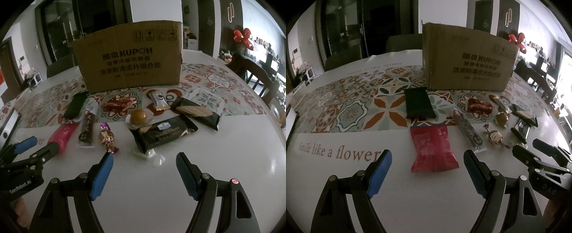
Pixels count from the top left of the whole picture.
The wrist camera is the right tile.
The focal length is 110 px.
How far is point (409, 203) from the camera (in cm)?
10.1
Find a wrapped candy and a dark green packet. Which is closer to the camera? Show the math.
Wrapped candy: at (495, 137), depth ~ 14.6 cm
Dark green packet: at (418, 104), depth ~ 20.4 cm
Depths: 14.6 < 20.4
Answer: wrapped candy
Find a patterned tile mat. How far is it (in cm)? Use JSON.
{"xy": [357, 107], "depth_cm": 21.0}
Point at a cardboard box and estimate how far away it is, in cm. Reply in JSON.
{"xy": [467, 59], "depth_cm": 18.7}
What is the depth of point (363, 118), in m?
0.188
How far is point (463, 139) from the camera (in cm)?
16.2
